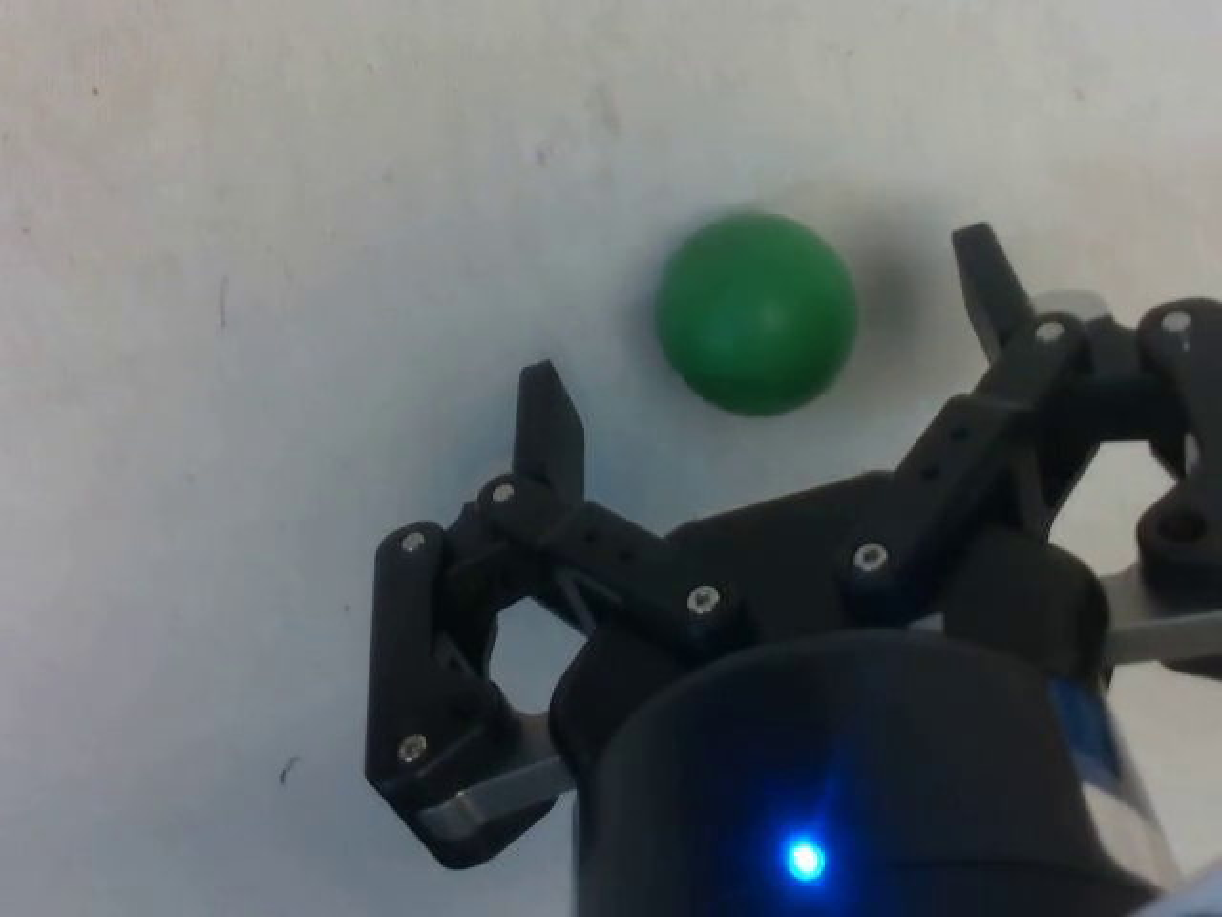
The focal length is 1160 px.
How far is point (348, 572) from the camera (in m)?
0.330
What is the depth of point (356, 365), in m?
0.286
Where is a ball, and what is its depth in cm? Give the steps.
Pixel: (755, 314)
Edges: (685, 241), (828, 384)
Size in the image = √((828 - 685)² + (384 - 241)²) = 202 px
Actual size ≈ 4.4 cm
Distance = focal length × actual size / size in the image = 1160 × 4.4 / 202 = 25.3 cm
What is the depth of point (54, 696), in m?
0.357
